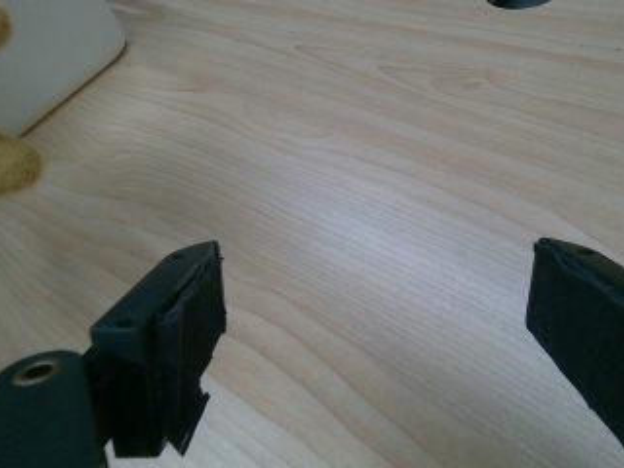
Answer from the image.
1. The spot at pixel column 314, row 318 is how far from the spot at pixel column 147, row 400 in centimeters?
about 12.4 centimeters
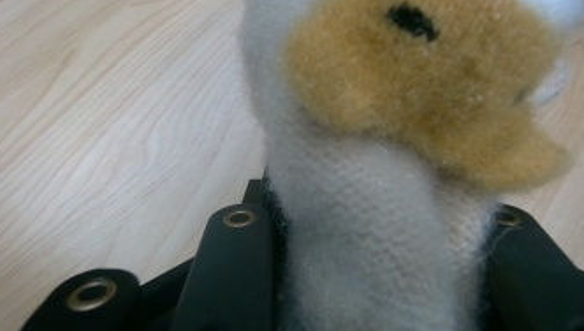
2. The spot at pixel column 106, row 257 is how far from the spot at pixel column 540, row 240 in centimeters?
about 19.1 centimeters
